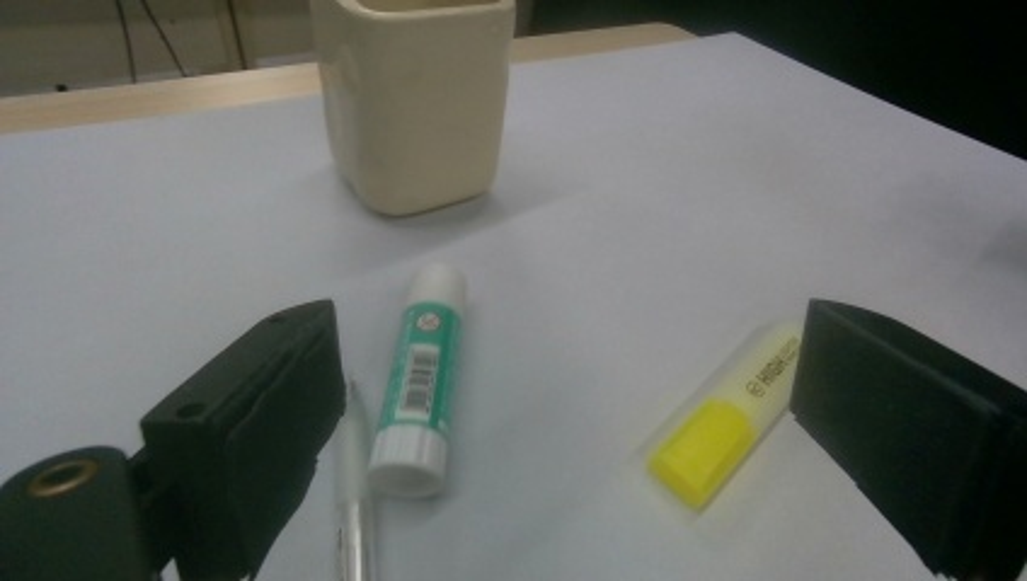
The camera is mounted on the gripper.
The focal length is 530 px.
- How wide is the glue stick seen at 412,441, so I know how far to open the claw in centimeters? Number only.
= 2.3
- Any idea how far the cup seen at 412,54 is from the glue stick seen at 412,441 in centimeters? Number only.
= 16.1
- Along the viewing direction, how far away is the cup in centimeters? Number only.
= 22.7
